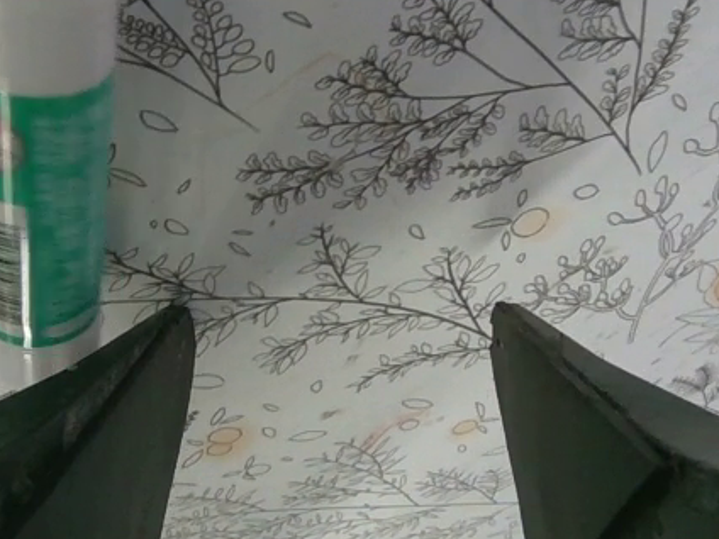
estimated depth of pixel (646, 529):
2.9 inches.
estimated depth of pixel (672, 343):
9.2 inches.
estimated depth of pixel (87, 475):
3.5 inches.
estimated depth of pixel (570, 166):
6.1 inches.
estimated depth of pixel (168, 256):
5.4 inches.
